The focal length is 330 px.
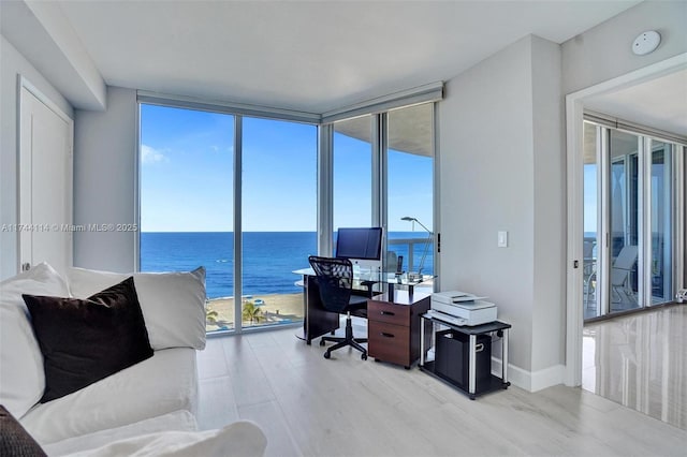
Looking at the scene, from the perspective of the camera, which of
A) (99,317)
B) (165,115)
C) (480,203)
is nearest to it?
(99,317)

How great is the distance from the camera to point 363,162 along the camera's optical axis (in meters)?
3.90

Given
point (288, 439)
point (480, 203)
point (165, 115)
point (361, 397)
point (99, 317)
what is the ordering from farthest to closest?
point (165, 115) > point (480, 203) > point (361, 397) > point (288, 439) > point (99, 317)

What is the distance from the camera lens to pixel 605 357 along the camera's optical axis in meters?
2.93

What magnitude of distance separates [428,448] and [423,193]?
7.59 feet

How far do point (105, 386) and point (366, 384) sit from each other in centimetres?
169

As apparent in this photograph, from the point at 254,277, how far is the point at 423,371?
6.97 ft

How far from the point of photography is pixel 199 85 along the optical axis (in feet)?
10.4

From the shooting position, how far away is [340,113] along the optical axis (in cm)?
387

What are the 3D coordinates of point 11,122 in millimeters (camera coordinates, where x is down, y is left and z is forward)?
(-619, 1944, 1944)

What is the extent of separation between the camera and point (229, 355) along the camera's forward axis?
3041mm

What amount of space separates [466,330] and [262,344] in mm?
2003

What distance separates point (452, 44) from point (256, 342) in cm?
320

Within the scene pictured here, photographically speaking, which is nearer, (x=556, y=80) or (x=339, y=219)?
(x=556, y=80)

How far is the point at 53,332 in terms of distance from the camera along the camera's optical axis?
4.27ft

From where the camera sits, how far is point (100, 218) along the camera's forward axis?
313 cm

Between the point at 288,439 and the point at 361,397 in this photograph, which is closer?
the point at 288,439

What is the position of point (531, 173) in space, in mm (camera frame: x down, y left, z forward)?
(-396, -1350, 2381)

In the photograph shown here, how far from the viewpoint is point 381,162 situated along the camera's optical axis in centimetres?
375

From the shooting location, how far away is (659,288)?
183 inches

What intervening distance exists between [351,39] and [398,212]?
180 centimetres

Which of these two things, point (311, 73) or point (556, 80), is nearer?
point (556, 80)

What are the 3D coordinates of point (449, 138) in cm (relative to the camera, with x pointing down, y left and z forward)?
(-84, -99, 311)
